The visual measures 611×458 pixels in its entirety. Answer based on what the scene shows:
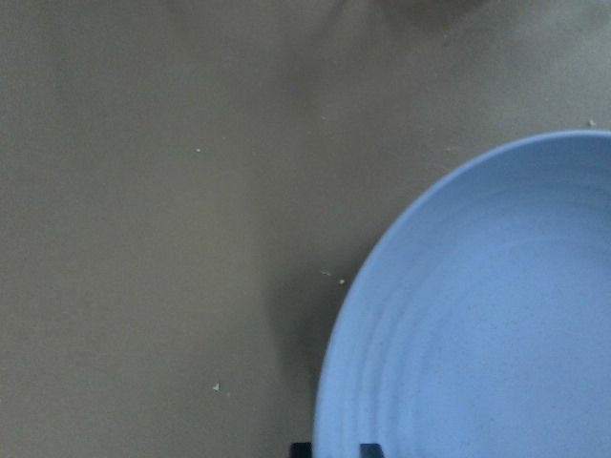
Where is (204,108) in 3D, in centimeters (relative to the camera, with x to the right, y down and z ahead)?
(-4.0, -4.8, 17.4)

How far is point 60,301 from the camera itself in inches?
6.32

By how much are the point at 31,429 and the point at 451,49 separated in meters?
0.22

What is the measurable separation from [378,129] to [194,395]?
0.13 meters

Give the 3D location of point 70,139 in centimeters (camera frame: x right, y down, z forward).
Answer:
(-8.8, -3.4, 16.6)

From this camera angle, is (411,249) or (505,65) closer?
(411,249)

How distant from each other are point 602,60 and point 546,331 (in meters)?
0.13

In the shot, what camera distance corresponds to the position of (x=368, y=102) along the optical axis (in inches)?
7.29

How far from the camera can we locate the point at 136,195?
168 mm

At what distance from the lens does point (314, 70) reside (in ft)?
0.60

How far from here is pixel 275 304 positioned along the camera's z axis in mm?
172

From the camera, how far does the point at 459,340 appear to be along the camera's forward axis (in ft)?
0.59

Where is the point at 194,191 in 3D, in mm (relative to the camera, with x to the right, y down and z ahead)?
(-43, -16, 171)

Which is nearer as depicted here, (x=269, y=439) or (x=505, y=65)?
(x=269, y=439)

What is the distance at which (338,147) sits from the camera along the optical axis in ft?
0.59

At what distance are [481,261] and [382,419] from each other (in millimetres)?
75

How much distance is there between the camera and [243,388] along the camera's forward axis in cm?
16.8

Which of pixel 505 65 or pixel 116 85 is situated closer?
pixel 116 85

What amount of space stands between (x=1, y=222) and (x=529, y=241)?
207mm

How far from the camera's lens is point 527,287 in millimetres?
187
